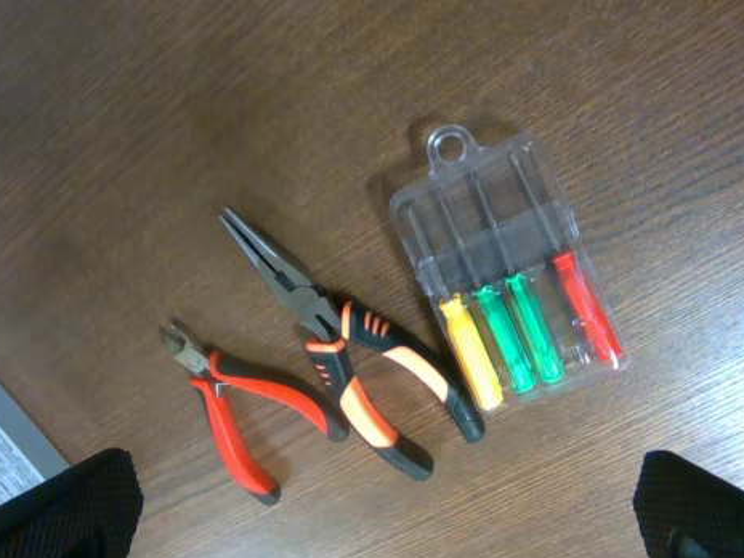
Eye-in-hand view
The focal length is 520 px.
The pliers at <345, 323> lies at roughly 10 in from the camera.
Relative to the gripper, the pliers at <345, 323> is on the left.
